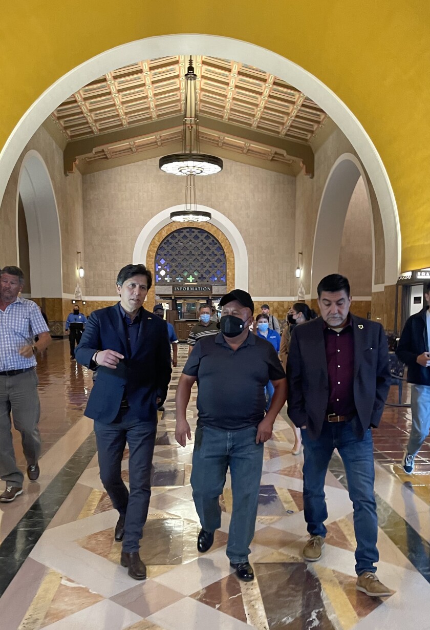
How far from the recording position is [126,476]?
380 cm

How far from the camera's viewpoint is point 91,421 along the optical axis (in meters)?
5.73

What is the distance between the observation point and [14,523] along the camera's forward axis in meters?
2.97

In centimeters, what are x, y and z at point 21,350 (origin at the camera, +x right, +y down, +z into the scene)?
(-127, 23, 323)

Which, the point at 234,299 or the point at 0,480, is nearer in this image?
the point at 234,299

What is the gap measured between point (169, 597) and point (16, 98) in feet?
21.6

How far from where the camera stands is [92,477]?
12.5 ft

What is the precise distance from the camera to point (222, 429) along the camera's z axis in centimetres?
235

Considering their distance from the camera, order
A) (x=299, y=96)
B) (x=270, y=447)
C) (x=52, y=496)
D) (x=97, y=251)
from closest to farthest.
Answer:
(x=52, y=496) < (x=270, y=447) < (x=299, y=96) < (x=97, y=251)

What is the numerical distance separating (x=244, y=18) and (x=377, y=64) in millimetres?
1913

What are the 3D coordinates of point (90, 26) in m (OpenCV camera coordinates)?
(-1.67, -3.86, 6.62)

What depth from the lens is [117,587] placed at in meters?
2.28

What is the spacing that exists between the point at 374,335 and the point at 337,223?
12.9 meters

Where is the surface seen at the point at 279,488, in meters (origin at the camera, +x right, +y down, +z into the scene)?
(0.46, 1.23, 3.52)

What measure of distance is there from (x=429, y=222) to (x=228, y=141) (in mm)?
11646

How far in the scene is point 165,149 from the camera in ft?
58.7

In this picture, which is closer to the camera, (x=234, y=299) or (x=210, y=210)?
(x=234, y=299)

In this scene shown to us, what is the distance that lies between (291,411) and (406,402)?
491cm

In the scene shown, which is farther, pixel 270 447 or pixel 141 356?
pixel 270 447

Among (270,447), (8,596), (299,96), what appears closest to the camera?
(8,596)

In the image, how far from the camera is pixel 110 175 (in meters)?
18.0

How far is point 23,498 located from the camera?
3.38 m

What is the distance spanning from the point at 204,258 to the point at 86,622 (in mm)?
17406
